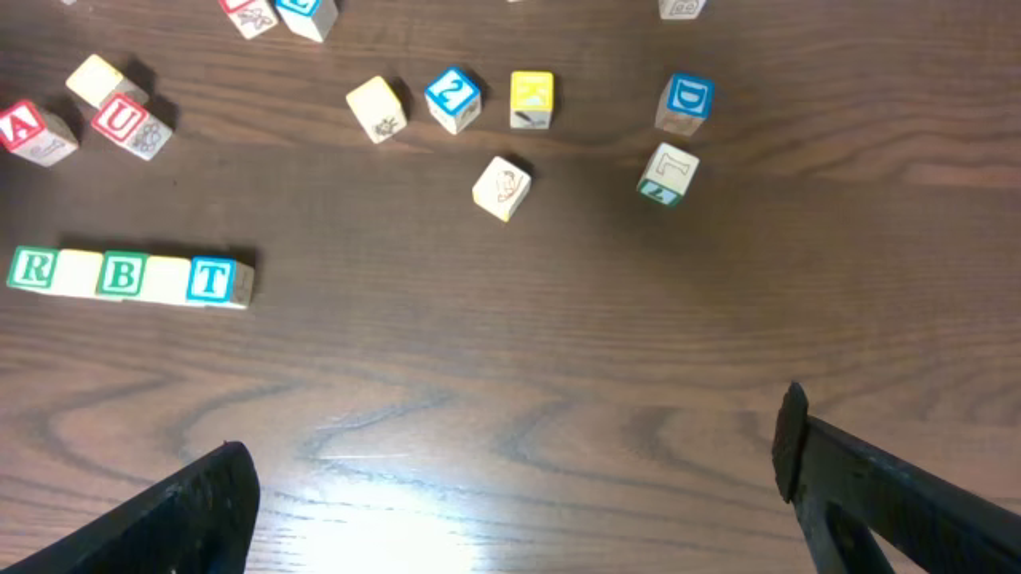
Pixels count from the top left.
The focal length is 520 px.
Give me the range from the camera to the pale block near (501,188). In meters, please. Roughly 0.361 meters.
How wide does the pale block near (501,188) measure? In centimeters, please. Roughly 3.2 centimeters.
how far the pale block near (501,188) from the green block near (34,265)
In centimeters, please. Roughly 32.2 centimeters.
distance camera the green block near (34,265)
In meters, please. Roughly 0.348 meters.
